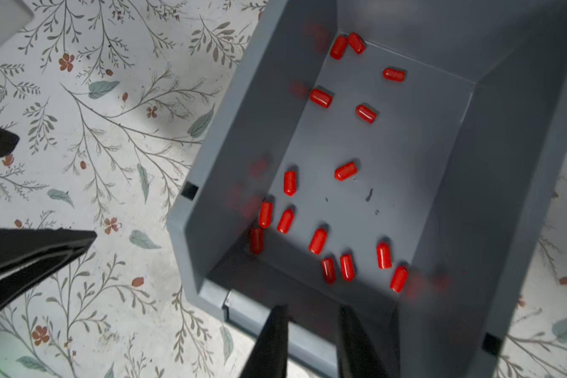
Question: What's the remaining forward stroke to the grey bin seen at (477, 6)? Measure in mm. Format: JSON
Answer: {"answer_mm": 137}

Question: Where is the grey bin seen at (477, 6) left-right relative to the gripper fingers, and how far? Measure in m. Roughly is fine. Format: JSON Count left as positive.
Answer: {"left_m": -0.10}

